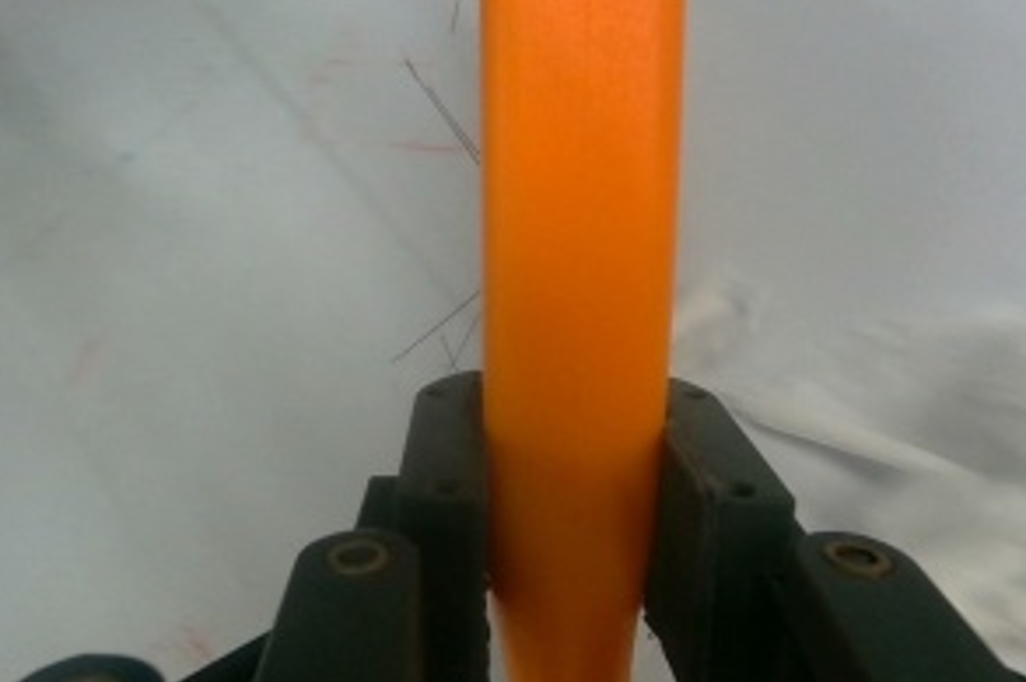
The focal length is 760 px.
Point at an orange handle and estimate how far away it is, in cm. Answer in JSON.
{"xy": [583, 36], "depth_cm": 7.9}
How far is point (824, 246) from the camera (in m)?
0.157
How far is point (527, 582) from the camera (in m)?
0.092
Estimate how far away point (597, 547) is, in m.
0.090
